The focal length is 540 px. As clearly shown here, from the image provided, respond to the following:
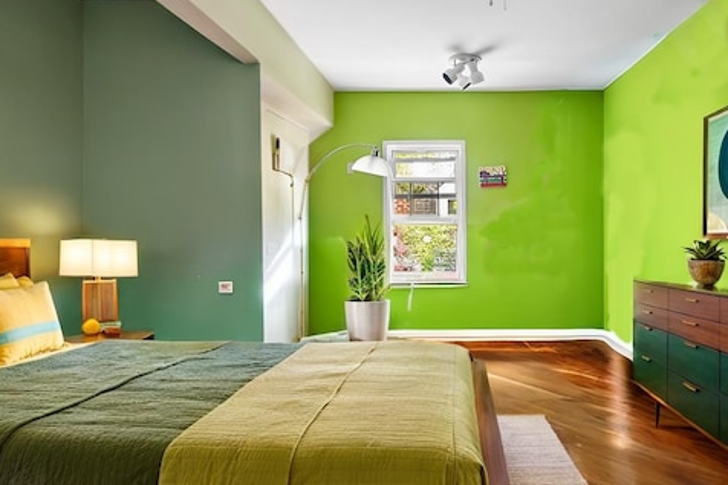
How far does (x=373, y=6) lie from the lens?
3.77 m

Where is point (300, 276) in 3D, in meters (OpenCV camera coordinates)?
(-0.63, 0.34, 5.51)

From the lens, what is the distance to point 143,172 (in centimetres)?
410

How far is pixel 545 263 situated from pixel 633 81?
2.03m

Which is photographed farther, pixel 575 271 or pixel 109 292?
pixel 575 271

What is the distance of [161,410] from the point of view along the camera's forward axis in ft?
5.90

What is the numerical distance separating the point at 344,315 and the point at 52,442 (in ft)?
14.2

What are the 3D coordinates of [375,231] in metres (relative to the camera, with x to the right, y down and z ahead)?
(0.13, -0.12, 5.90)

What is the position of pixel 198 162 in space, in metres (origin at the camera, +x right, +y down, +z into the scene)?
(-1.22, -0.59, 4.08)

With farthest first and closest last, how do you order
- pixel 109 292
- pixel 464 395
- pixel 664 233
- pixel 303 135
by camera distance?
pixel 303 135 > pixel 664 233 > pixel 109 292 > pixel 464 395

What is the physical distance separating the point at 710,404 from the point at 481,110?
12.9ft

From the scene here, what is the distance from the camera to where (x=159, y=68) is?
13.4 ft

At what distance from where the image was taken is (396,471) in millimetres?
1382

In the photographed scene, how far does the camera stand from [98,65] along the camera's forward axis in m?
4.10

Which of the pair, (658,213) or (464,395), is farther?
(658,213)

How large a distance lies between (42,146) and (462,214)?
388cm

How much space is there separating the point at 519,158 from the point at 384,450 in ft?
16.1

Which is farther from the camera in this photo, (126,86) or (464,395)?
(126,86)

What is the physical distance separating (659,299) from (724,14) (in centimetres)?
190

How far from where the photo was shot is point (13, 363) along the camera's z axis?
8.55ft

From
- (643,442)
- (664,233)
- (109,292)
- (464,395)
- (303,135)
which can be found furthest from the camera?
(303,135)

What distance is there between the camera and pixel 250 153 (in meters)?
4.05

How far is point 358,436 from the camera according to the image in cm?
150
